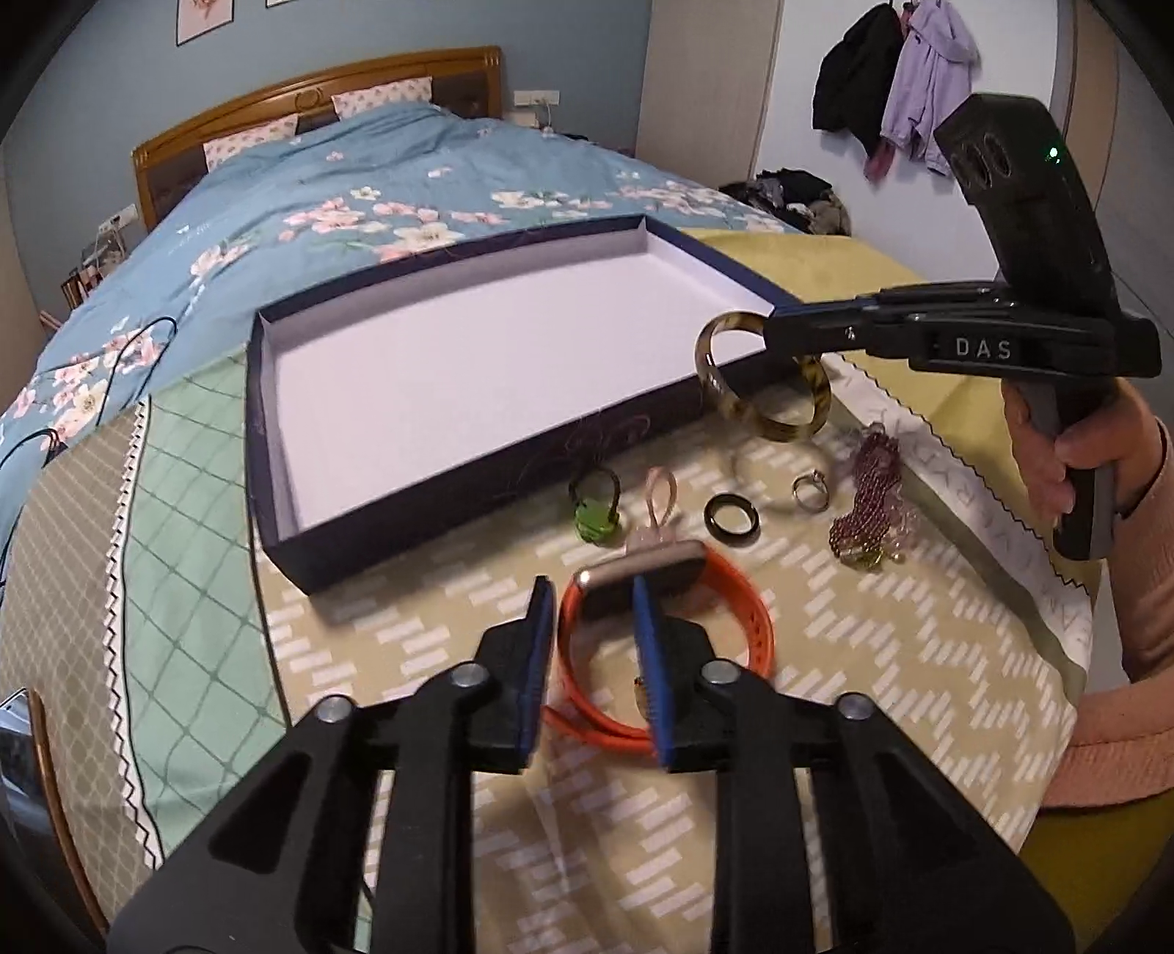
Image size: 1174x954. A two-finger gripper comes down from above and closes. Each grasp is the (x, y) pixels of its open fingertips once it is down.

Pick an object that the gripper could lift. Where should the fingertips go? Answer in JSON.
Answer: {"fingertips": [[828, 458], [919, 503]]}

